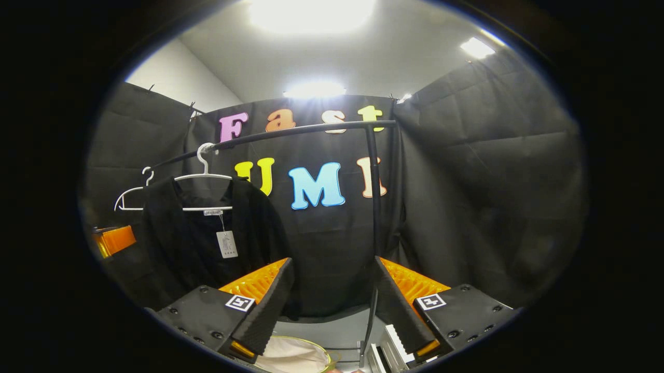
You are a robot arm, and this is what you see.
camera-nearest of pixel (x=225, y=124) and pixel (x=372, y=70): pixel (x=225, y=124)
pixel (x=276, y=221) depth estimate: 46.3 centimetres
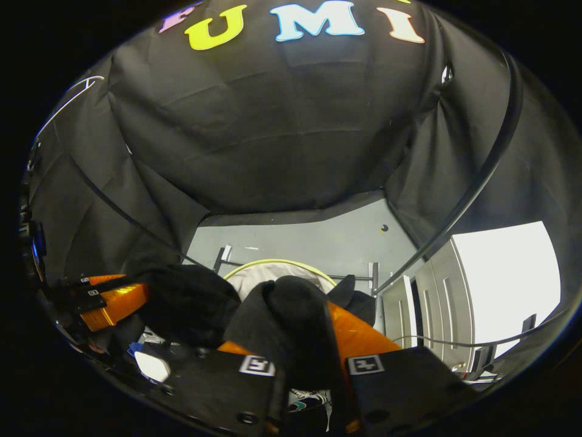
camera-nearest of pixel (x=461, y=258) and pixel (x=324, y=105): pixel (x=461, y=258)
pixel (x=264, y=135) depth estimate: 73.9 centimetres
